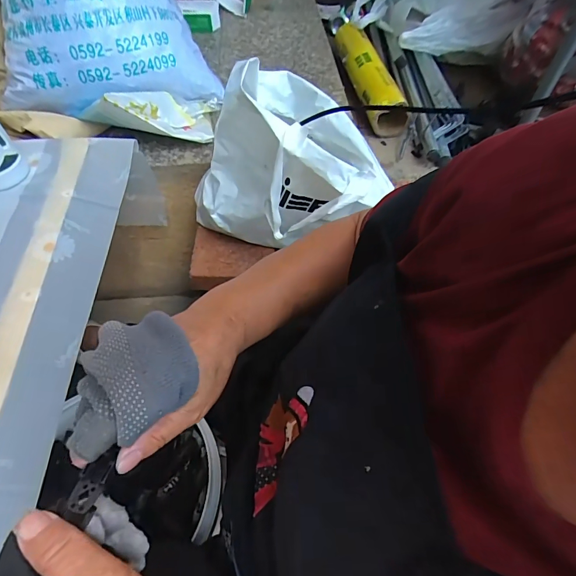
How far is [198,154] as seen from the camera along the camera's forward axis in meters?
0.730

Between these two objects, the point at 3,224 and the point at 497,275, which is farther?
the point at 3,224

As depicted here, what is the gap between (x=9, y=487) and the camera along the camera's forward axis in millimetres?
341

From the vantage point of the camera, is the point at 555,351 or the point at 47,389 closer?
the point at 555,351

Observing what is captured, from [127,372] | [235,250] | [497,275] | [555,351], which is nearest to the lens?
[555,351]

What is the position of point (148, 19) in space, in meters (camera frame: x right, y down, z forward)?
(-0.260, -0.503, 0.706)

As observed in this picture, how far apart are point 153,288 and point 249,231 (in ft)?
1.611

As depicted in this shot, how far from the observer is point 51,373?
406mm

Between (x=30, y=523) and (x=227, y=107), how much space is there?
480 millimetres

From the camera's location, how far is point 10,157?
1.702 ft

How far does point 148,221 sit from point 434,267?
67.2 centimetres

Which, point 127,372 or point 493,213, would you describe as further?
point 127,372

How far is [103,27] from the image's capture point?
2.210 feet

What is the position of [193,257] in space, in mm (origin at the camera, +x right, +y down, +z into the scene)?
(-165, -53, 661)

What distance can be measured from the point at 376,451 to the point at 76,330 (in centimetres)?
38.1

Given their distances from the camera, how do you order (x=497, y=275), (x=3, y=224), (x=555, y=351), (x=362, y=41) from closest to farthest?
(x=555, y=351) → (x=497, y=275) → (x=3, y=224) → (x=362, y=41)

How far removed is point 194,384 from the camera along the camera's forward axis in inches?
9.47

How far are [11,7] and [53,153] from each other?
328 mm

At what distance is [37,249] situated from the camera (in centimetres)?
47.2

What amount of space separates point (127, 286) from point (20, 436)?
2.172ft

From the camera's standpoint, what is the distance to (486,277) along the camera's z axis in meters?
0.195

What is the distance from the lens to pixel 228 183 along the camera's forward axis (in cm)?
59.8

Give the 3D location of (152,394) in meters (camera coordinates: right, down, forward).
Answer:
(-0.080, 0.063, 0.223)
